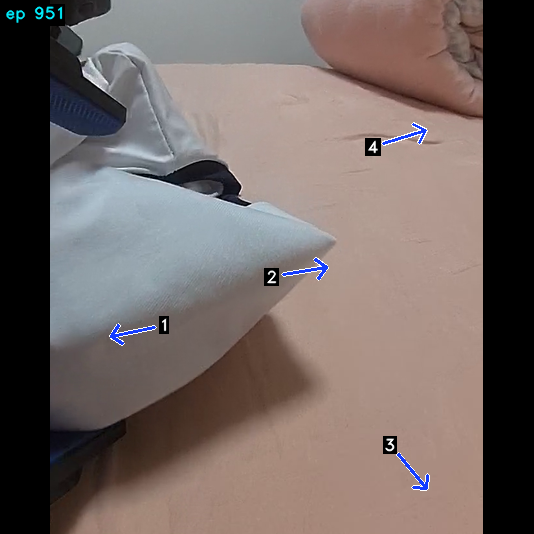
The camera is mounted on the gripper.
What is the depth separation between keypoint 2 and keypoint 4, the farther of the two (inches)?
11.3
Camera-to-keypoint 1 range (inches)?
3.9
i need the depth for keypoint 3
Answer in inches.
4.1
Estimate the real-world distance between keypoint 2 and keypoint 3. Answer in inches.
4.8
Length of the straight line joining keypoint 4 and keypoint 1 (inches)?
19.9
